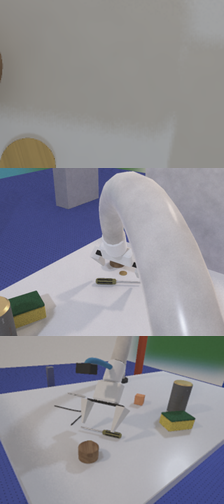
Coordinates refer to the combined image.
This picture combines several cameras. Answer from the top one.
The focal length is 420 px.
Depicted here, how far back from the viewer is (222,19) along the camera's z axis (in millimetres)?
188

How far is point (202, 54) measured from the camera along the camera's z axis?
184 mm

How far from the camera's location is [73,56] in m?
0.181

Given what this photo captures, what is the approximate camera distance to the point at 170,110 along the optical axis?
0.177 metres

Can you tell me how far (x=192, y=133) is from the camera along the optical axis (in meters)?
0.175

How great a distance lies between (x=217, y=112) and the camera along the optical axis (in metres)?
0.178

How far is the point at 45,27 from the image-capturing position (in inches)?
7.22

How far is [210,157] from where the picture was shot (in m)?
0.173
